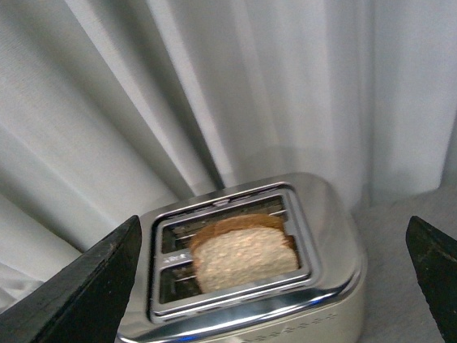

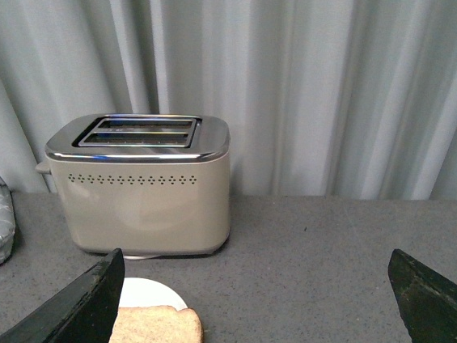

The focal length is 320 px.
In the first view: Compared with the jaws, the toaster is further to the right in the image.
